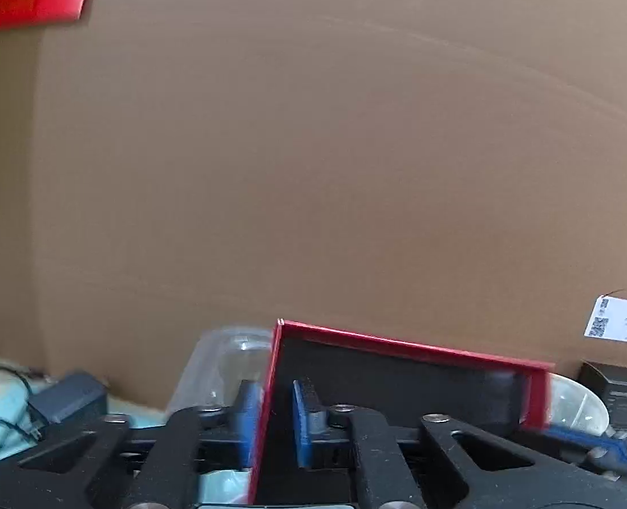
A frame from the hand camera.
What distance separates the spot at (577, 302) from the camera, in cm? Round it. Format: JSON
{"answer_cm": 32}
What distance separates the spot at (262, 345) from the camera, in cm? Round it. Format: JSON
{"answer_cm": 30}
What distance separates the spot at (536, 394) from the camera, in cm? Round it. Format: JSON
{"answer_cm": 18}
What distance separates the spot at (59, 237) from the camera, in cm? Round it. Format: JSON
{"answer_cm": 32}
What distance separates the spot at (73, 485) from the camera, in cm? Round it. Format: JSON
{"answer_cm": 6}
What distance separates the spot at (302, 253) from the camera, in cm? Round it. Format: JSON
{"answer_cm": 32}
